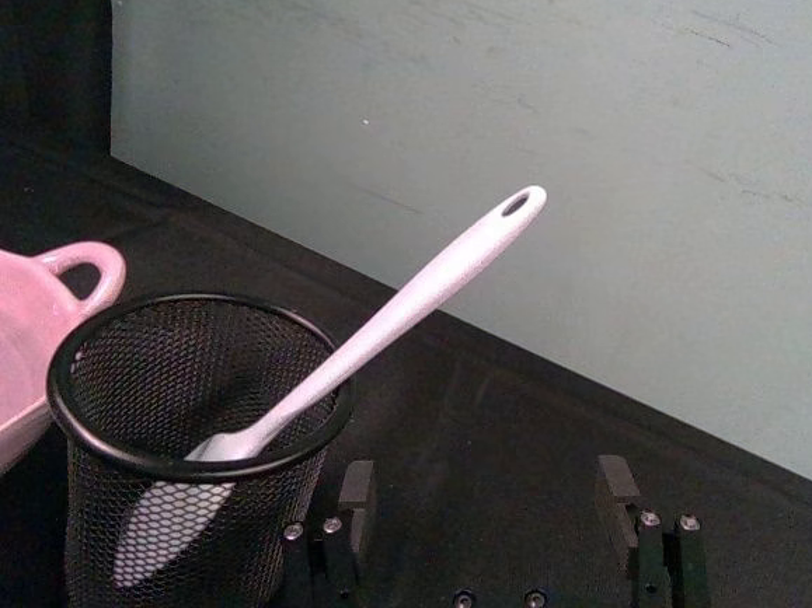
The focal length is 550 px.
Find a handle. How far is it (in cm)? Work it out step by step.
Location: (487, 237)
Endpoints: (254, 442), (543, 189)
Apparent span = √((543 − 254)² + (442 − 189)²) = 384 px
Physical span ≈ 13.3 cm
Distance from the camera = focal length × physical span / apparent span = 550 × 13.3 / 384 = 19.0 cm
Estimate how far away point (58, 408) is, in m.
0.14
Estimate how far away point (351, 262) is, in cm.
82.5
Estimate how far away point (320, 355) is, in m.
0.21
